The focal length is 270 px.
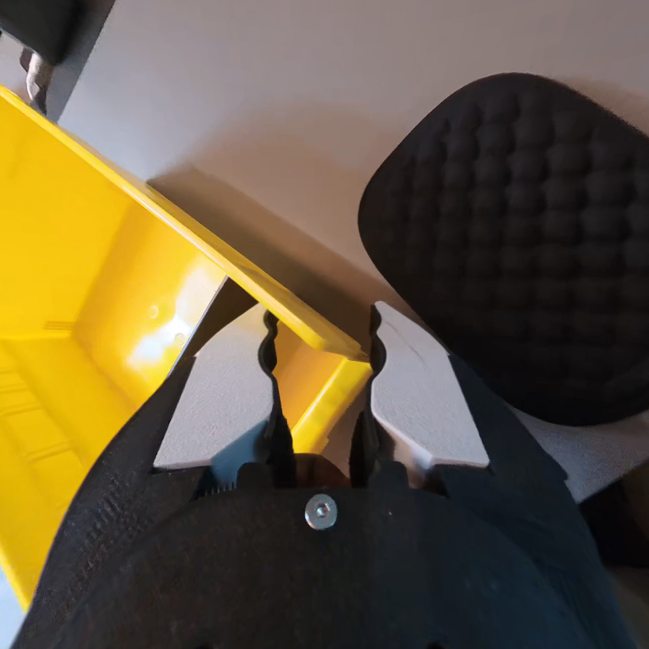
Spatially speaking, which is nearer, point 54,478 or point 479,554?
point 479,554

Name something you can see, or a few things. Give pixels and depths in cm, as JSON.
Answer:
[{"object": "smooth pale table", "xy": [281, 88], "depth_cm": 20.9}, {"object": "shiny yellow plastic bin", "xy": [105, 281], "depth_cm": 27.5}]

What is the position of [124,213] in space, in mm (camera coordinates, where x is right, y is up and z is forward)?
(-194, 108, 264)

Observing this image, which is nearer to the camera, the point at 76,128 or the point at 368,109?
the point at 368,109

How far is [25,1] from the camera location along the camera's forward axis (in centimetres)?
27.0

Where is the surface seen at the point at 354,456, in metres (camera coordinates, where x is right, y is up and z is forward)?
(0.020, -0.089, 0.184)

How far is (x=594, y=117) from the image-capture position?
0.417 feet

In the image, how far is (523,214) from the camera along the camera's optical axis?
5.37 inches

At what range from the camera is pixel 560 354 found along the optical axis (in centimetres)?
13.1

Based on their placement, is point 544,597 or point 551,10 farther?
point 551,10

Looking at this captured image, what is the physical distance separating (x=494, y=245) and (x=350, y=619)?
0.156 m

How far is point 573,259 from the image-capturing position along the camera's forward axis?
0.129m

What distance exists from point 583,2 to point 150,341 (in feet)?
1.213

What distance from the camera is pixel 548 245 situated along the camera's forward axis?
0.435 ft

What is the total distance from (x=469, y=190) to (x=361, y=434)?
6.27 inches

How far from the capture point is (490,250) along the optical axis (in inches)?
5.57

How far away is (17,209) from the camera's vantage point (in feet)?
0.685

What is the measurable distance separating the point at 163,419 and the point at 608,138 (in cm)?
21.2
